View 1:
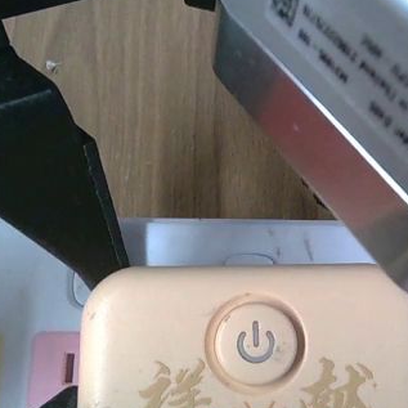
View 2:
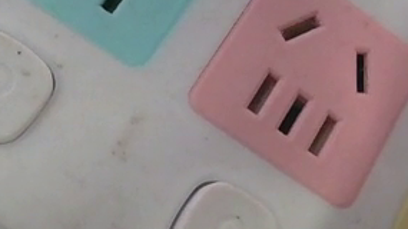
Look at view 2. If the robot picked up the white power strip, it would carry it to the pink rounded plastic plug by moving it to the right in the frame.
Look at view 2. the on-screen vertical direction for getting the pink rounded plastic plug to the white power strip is down
